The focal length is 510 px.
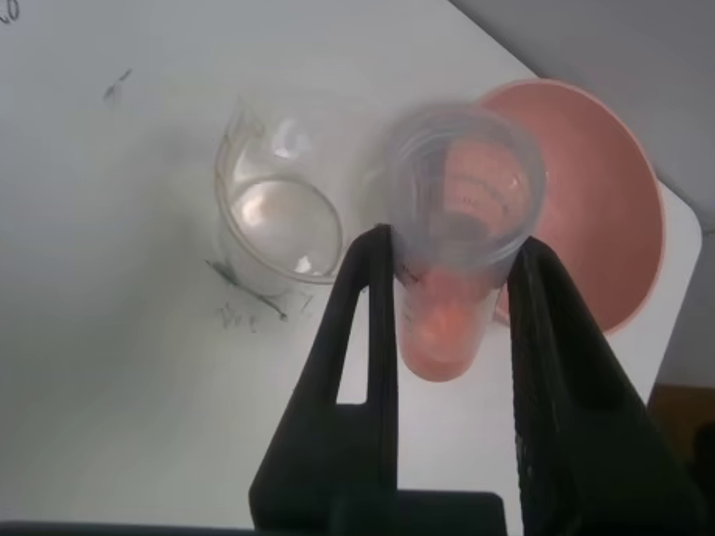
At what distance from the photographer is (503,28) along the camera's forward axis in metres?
0.35

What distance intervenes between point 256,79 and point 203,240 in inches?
4.07

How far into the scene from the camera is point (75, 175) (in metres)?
0.27

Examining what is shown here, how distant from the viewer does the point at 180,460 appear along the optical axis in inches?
10.44

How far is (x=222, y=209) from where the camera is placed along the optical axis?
0.29 metres

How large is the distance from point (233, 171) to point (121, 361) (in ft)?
0.39

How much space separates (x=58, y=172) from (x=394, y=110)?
7.66 inches

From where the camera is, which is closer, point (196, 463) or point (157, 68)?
point (196, 463)

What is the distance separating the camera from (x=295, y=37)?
32.0cm

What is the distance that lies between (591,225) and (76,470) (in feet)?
1.06

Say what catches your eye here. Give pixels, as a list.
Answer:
- tube (449, 257)

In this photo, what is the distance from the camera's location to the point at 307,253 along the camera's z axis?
29.9 cm

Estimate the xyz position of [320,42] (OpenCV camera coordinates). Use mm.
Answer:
(-23, -144, 325)

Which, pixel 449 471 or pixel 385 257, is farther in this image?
pixel 449 471

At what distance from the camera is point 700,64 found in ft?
0.96

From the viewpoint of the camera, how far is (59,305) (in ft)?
0.86

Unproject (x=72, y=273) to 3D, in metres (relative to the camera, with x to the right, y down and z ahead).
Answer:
(-0.142, 0.003, 0.266)

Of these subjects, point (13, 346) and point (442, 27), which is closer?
point (13, 346)
